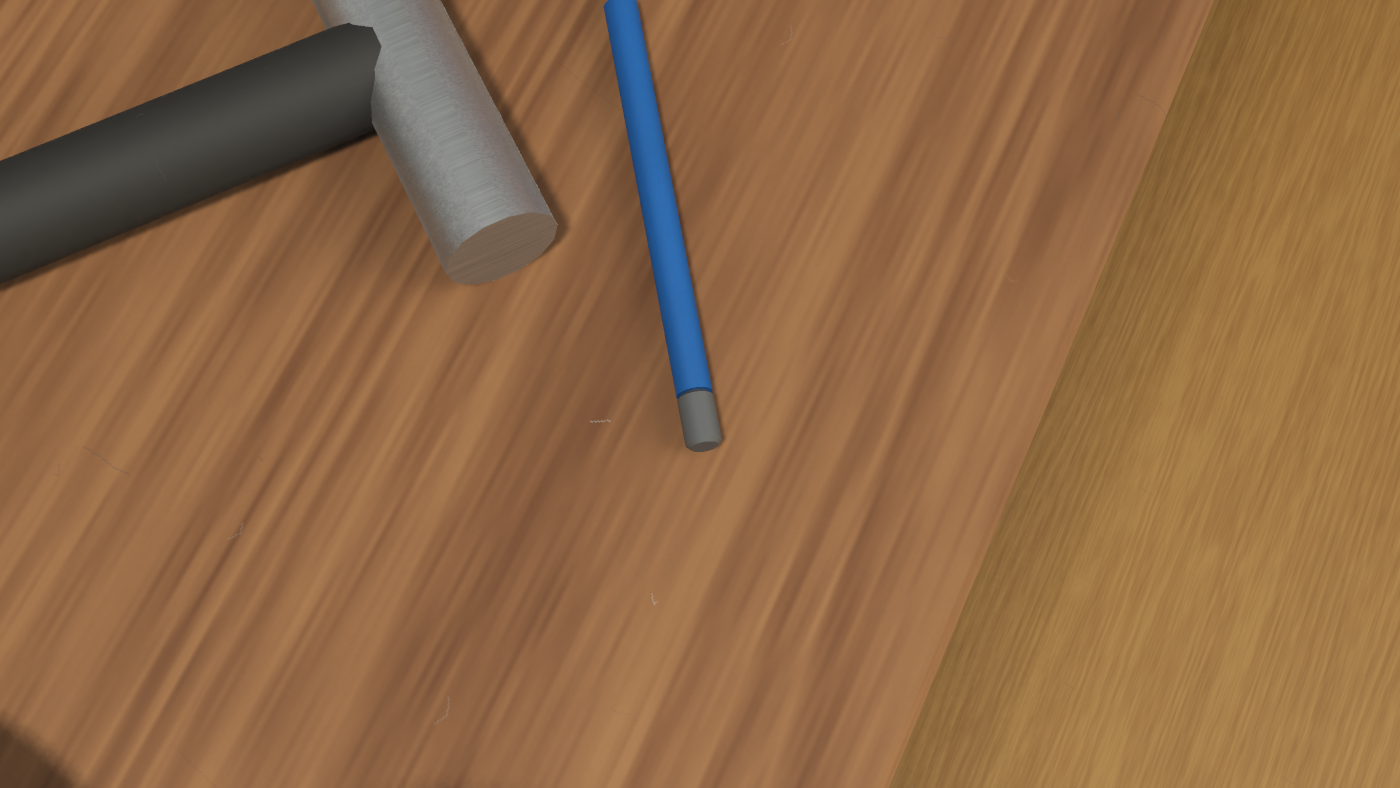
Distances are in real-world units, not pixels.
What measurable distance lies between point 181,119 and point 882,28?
0.543ft

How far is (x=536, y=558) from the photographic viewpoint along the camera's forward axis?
410 millimetres

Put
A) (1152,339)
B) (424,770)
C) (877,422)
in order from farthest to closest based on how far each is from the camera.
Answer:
1. (1152,339)
2. (877,422)
3. (424,770)

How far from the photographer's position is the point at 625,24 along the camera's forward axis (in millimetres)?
451

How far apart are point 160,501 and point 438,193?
9.0 cm

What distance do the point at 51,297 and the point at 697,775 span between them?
18.2 cm

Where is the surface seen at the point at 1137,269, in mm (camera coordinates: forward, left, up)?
(1442, -330, 94)

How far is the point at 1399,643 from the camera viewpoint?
1.334 meters

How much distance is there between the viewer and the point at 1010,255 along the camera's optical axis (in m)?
0.438

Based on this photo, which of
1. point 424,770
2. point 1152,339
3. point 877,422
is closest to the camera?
point 424,770

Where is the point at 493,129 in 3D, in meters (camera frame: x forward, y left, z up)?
(0.423, 0.046, 0.059)

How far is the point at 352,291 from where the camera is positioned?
1.422ft

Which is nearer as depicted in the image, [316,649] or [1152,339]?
[316,649]

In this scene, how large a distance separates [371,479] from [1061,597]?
3.255ft

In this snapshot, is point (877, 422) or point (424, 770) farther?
point (877, 422)

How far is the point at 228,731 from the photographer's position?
395 mm

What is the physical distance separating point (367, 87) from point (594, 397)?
0.284 ft

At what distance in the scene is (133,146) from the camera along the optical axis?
41.8cm

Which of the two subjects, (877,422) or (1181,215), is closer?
(877,422)

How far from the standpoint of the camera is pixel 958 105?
1.485 feet

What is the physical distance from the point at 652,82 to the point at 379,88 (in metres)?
0.064

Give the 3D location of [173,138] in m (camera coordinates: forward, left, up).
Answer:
(0.420, 0.116, 0.056)

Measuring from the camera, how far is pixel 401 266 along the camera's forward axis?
0.436m
